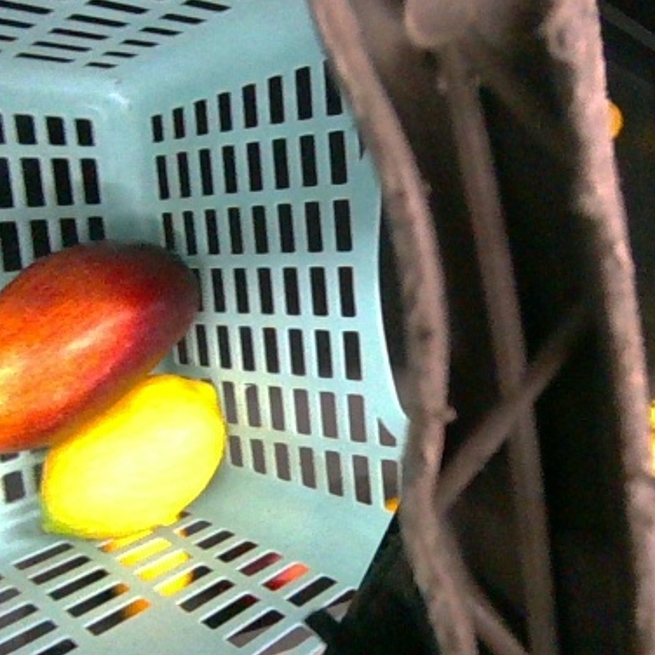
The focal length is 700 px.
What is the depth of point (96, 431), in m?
0.29
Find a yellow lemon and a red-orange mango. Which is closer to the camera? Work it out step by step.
Yellow lemon: pixel (135, 455), depth ≈ 29.2 cm
Red-orange mango: pixel (49, 344), depth ≈ 25.1 cm
Compare the depths: 25.1 < 29.2
Answer: red-orange mango
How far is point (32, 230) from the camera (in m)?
0.30
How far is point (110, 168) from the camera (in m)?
0.33
